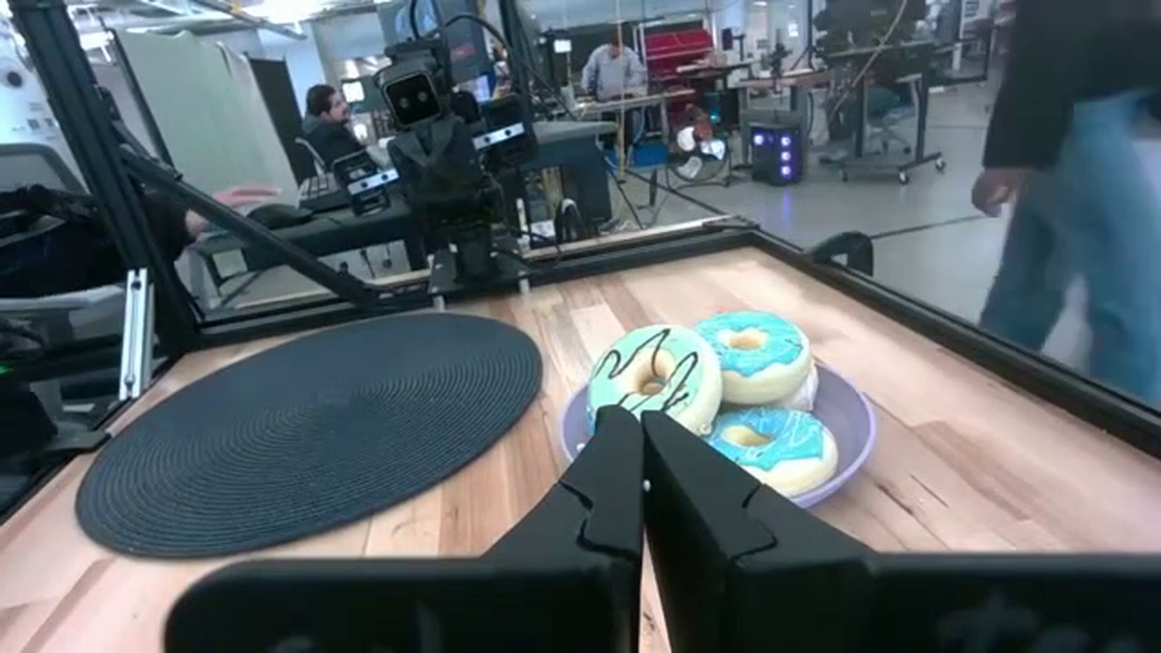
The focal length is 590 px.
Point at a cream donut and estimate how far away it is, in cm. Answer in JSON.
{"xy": [659, 370], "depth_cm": 35.4}
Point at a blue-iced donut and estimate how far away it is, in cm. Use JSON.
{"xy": [759, 343], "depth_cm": 38.1}
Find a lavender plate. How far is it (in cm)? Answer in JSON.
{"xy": [844, 410], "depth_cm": 37.7}
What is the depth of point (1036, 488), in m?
0.32
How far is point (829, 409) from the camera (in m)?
0.39
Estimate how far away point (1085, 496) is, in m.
0.31
